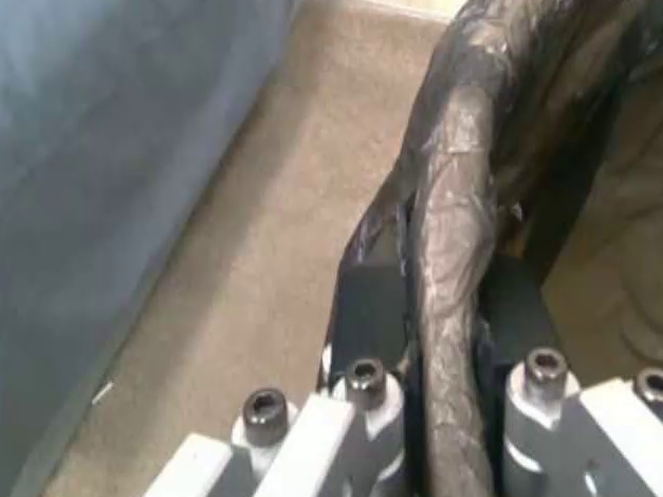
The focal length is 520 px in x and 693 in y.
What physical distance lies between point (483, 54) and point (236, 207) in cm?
57.6

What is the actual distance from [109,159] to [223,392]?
0.750 feet

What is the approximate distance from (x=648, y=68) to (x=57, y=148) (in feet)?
1.106

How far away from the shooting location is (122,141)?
0.408 meters

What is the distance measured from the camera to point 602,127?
17.5cm

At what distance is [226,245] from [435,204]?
0.555 meters

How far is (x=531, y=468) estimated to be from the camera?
0.311 feet

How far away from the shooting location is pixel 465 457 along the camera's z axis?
0.096 m

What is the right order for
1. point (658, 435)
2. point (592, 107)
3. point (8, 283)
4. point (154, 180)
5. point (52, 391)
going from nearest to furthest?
1. point (658, 435)
2. point (592, 107)
3. point (8, 283)
4. point (52, 391)
5. point (154, 180)

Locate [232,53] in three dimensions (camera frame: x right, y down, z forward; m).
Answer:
(-0.100, -0.149, 0.542)

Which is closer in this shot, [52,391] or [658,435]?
[658,435]

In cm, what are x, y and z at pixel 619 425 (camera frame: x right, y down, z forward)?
(4.4, 2.0, 7.6)

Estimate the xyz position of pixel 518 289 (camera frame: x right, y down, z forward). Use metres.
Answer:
(0.043, 0.007, 0.117)

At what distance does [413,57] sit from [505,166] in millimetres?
736

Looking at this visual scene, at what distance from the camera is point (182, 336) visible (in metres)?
0.585

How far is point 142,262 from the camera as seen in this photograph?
46.2 cm

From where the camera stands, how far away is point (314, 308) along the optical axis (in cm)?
60.6

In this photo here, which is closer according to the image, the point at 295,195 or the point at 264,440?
the point at 264,440

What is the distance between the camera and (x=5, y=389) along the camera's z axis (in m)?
0.344

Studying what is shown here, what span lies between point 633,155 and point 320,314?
1.461ft

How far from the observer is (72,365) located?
1.319ft

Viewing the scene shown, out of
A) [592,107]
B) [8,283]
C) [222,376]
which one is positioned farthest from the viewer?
[222,376]

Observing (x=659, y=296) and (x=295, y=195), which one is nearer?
(x=659, y=296)
